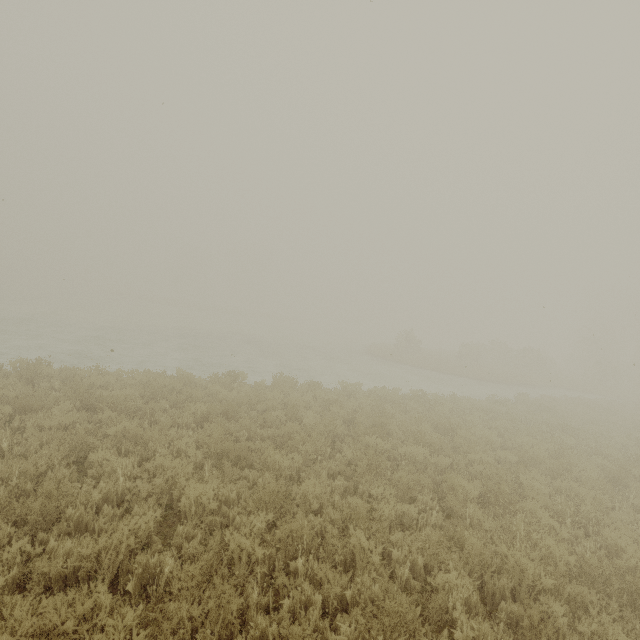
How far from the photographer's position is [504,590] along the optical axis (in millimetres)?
4336

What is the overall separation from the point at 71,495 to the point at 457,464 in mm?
8118

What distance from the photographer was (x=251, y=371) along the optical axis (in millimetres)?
16703

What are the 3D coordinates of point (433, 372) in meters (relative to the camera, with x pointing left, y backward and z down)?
(-9.12, -25.72, 4.22)

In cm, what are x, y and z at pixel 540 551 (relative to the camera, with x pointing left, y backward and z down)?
(-356, -517, 374)

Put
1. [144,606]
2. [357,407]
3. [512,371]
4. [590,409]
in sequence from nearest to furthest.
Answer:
[144,606]
[357,407]
[590,409]
[512,371]

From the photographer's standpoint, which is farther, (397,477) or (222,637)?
(397,477)

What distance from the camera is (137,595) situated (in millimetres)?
3688

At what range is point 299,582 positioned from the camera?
13.0ft

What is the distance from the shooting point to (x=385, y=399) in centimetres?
1337

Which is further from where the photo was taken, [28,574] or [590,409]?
[590,409]

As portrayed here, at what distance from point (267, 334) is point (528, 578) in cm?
3251

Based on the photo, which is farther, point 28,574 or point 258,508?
point 258,508

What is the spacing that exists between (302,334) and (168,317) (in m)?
16.8

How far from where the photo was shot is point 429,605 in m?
4.00

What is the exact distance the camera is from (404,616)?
3756 mm

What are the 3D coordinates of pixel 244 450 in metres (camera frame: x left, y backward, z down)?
(1.59, -6.72, 2.74)

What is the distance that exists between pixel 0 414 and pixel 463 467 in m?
10.5

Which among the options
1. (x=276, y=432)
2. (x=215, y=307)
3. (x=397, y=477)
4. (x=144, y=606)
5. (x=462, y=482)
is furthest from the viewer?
(x=215, y=307)

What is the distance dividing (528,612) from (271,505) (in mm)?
3411
